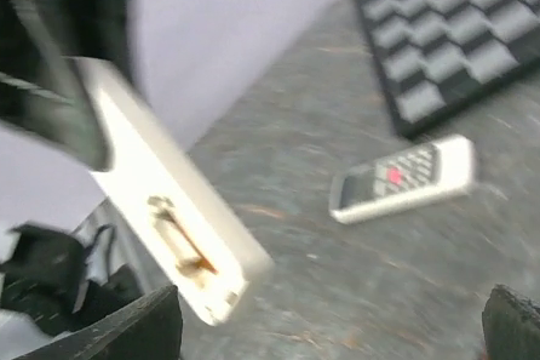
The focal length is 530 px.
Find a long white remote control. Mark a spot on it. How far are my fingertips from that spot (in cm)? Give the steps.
Where the fingertips would meet: at (332, 294), depth ~ 15.0 cm
Long white remote control: at (420, 176), depth ~ 44.3 cm
Forward = object depth - fingertip depth = 44.3 - 15.0 = 29.3 cm
Right of the fingertips ~ 7.2 cm
Down from the fingertips ~ -6.7 cm
Straight-line distance = sqrt(forward**2 + right**2 + down**2) = sqrt(29.3**2 + 7.2**2 + (-6.7)**2) = 30.9 cm
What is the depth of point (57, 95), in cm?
24.2
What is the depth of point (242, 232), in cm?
21.2
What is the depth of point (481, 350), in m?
0.347
